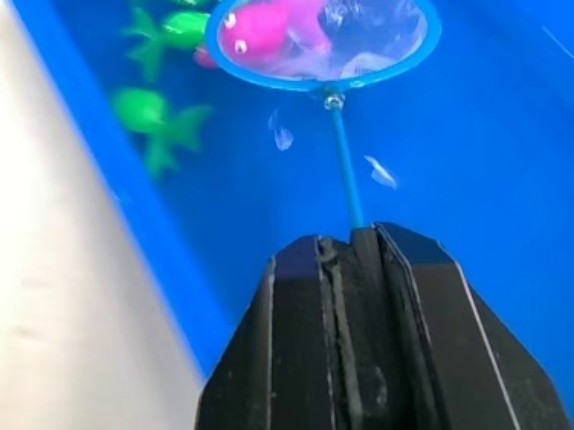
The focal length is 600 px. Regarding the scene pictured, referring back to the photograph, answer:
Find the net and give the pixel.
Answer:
(324,29)

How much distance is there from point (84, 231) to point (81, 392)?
62mm

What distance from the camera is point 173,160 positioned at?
229 millimetres

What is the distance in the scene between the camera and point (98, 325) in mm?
226

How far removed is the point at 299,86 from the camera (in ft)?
0.657

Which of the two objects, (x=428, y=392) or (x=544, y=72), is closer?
(x=428, y=392)

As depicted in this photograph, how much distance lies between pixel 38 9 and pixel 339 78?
0.107 metres

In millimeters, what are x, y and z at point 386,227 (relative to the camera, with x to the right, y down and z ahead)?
(14, 2, 85)

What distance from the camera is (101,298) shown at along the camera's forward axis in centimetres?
22.9

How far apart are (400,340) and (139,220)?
0.110 meters

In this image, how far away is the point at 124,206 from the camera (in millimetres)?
167

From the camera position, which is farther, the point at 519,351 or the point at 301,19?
the point at 301,19

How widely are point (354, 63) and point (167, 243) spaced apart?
3.55 inches

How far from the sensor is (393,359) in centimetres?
6.6

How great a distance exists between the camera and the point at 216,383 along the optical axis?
0.064 metres

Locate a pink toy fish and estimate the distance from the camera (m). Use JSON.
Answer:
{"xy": [267, 20], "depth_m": 0.209}

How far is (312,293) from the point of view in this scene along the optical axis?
0.230ft

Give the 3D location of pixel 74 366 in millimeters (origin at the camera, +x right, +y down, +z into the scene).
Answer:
(-77, 55, 220)
